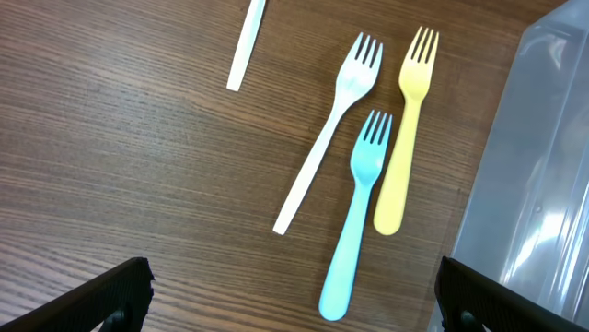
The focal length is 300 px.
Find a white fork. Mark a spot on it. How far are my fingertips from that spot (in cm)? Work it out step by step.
Where the fingertips would meet: pixel (291, 272), depth ≈ 9.5 cm
White fork: pixel (330, 130), depth ≈ 22.8 cm
Forward = object depth - fingertip depth = 22.8 - 9.5 = 13.3 cm
Right of the fingertips ≈ 2.8 cm
Down from the fingertips ≈ -6.1 cm
Total distance = √(forward² + right² + down²) = √(13.3² + 2.8² + (-6.1)²) = 14.9 cm
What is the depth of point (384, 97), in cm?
23.5
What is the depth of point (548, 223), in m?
0.247
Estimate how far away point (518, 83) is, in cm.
24.9
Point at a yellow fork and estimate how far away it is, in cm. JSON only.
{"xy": [407, 130], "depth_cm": 23.0}
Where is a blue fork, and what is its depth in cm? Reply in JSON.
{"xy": [358, 217], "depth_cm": 22.6}
